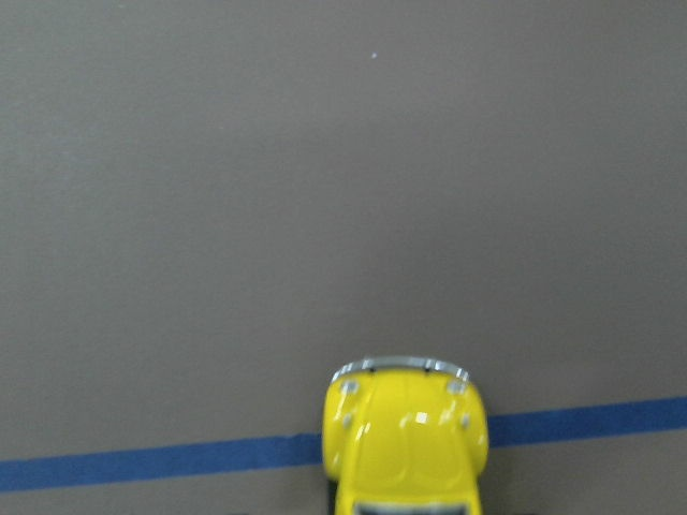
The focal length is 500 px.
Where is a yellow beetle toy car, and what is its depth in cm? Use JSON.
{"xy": [406, 437], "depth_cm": 14.3}
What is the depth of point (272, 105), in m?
0.20
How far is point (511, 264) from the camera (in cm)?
18.6
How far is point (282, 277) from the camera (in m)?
0.19
